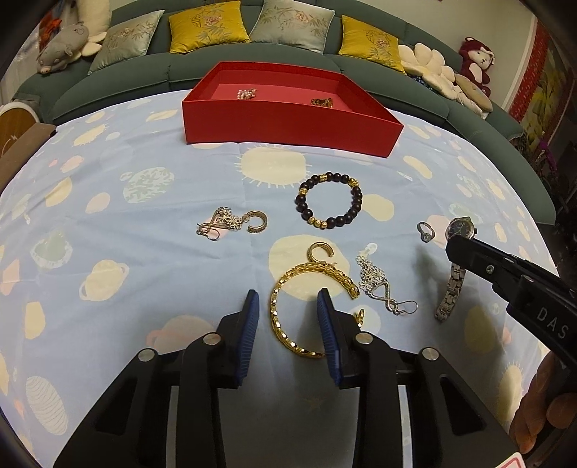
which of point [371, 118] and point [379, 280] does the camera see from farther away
point [371, 118]
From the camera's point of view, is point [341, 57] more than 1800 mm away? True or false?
False.
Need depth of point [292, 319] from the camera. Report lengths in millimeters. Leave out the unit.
123
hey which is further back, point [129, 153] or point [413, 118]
point [413, 118]
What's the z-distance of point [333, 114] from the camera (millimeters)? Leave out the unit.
195
